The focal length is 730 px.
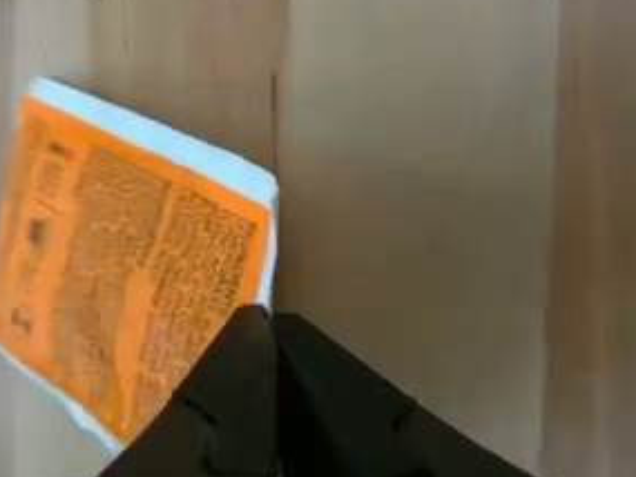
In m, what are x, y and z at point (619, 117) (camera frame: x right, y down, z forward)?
(0.045, -0.019, 0.117)

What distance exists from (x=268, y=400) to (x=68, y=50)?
99 mm

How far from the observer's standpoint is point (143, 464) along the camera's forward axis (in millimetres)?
61

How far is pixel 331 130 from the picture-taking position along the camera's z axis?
129 millimetres

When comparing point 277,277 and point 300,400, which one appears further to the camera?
point 277,277

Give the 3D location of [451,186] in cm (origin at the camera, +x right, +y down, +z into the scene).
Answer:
(2.2, -0.9, 12.6)

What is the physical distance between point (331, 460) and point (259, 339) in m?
0.023

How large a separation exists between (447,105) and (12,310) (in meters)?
0.102

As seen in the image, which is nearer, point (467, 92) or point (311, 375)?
point (311, 375)

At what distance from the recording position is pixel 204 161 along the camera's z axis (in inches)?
5.14

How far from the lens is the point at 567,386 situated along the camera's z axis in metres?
0.126

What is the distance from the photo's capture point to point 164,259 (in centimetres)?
13.5

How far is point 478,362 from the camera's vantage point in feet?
0.426

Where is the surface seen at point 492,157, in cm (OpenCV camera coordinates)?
(2.8, -1.3, 12.3)

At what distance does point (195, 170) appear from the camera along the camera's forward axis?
131 millimetres

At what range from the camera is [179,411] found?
71 mm

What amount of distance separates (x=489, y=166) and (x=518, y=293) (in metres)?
0.022

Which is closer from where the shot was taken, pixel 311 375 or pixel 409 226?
pixel 311 375

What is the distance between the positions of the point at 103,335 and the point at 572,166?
9.2cm

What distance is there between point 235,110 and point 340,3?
27mm

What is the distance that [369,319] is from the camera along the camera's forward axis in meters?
0.134
